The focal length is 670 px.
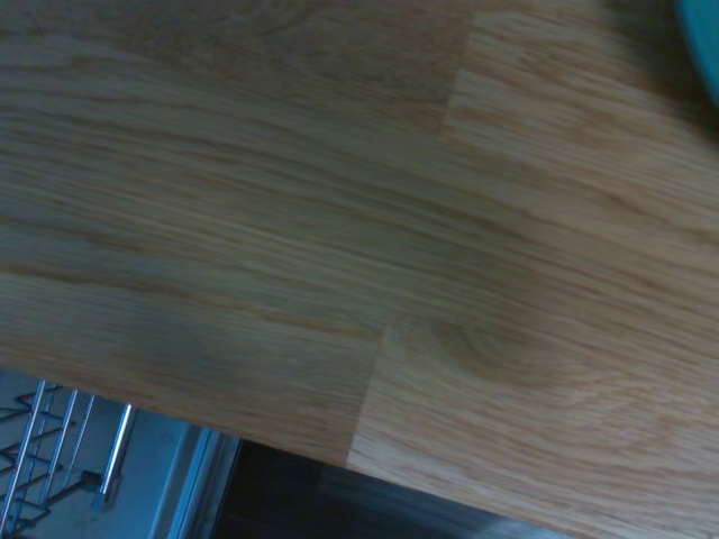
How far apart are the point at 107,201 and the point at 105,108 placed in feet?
0.098

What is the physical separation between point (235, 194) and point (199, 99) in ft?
0.107

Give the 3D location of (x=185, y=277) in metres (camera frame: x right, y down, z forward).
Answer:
(-0.058, 0.001, 0.214)

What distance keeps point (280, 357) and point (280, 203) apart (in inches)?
1.93

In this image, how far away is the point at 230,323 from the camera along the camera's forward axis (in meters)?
0.214

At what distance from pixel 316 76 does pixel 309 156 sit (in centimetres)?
2.6

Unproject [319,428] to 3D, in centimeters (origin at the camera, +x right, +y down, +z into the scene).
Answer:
(-1.6, 4.9, 21.2)

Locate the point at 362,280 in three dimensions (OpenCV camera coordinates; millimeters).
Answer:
(-2, 2, 214)

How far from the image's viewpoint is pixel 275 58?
8.54 inches

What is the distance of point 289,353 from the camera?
0.213 m

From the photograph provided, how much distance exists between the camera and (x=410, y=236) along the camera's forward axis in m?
0.215

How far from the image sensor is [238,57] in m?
0.217

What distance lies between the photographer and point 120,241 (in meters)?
0.214

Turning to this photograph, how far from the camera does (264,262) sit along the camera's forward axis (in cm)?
21.4

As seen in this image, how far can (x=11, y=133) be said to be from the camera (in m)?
0.216

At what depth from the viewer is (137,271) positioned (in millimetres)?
214

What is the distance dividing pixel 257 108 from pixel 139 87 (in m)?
0.038
